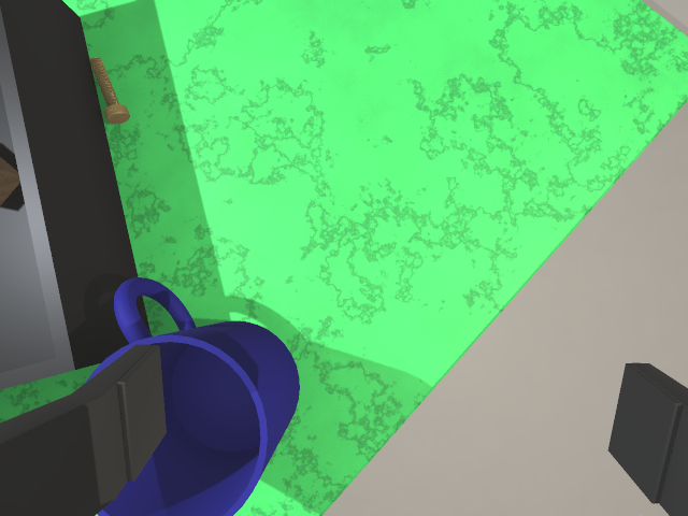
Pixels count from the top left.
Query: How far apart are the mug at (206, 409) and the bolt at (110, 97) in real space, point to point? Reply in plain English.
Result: I get 21.9 cm.
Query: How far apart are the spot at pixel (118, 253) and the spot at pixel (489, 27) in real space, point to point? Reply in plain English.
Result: I get 29.1 cm.
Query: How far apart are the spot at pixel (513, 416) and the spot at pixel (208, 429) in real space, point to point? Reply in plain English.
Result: I get 93.0 cm.
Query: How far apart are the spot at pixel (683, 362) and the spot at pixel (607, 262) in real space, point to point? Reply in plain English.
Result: I get 28.4 cm.
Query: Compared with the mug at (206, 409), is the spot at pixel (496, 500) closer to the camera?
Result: no
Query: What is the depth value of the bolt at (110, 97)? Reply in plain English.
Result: 30.2 cm, roughly.
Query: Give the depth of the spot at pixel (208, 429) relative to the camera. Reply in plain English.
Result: Depth: 28.8 cm.
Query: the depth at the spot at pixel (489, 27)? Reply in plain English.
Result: 30.8 cm from the camera.
